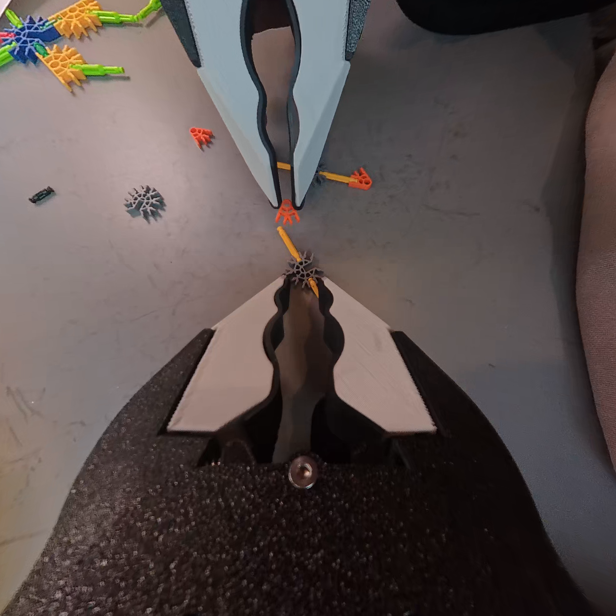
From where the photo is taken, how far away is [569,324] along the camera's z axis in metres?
0.149

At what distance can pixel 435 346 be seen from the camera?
14.8cm

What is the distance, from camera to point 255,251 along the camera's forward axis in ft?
0.529

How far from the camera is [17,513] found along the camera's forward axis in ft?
0.427

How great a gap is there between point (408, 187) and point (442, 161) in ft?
0.103

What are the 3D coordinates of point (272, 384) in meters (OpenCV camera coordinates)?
(-0.010, 0.022, 0.075)

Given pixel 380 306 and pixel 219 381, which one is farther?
pixel 380 306

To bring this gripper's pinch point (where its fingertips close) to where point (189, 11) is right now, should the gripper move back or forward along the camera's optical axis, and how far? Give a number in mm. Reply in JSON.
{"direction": "back", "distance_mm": 54}

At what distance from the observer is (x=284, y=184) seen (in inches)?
6.71

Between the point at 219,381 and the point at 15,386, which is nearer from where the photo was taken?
the point at 219,381

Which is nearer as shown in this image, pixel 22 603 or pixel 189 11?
pixel 22 603

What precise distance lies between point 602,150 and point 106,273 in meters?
0.301

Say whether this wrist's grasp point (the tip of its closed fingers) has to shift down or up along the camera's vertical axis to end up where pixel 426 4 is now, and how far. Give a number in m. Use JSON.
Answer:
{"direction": "up", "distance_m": 0.207}

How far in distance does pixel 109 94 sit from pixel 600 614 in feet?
1.354

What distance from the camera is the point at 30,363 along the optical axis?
14.6 cm

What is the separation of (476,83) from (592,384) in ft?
0.693

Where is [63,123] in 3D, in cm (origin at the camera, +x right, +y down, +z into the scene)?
(-17.2, -12.9, 18.1)

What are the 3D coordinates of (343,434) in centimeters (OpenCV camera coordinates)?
(1.0, 3.6, 7.4)

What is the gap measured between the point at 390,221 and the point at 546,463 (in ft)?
0.512

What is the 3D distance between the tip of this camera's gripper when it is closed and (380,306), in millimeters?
45

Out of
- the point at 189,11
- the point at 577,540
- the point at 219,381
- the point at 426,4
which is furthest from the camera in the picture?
the point at 426,4

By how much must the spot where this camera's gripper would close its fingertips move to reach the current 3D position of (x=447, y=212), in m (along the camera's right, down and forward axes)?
(0.089, -0.047, 0.013)

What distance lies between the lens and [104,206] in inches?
6.61

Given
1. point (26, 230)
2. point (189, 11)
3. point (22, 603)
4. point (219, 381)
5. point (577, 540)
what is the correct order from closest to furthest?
point (22, 603)
point (219, 381)
point (189, 11)
point (577, 540)
point (26, 230)

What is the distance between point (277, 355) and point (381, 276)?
0.256 ft

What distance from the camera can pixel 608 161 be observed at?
142 mm

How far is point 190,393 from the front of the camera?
0.237ft
